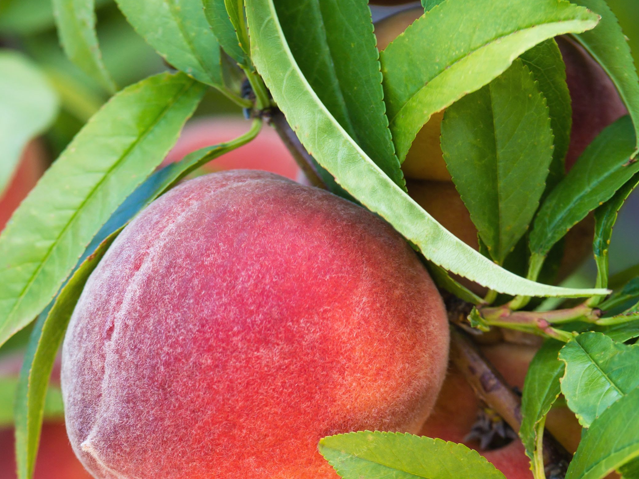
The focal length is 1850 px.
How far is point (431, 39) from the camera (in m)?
0.321
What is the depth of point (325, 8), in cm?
33.8
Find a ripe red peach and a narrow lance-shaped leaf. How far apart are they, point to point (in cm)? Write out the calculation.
Ripe red peach: pixel (246, 348), depth ~ 32.2 cm
Narrow lance-shaped leaf: pixel (65, 306), depth ~ 35.0 cm
Difference across the image ~ 3.3 cm
Depth difference = 35.0 - 32.2 = 2.8 cm
Distance = sqrt(difference across the image**2 + depth difference**2) = sqrt(3.3**2 + 2.8**2) = 4.3 cm
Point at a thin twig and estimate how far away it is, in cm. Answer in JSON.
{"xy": [511, 418], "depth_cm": 34.5}
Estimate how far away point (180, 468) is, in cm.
32.5
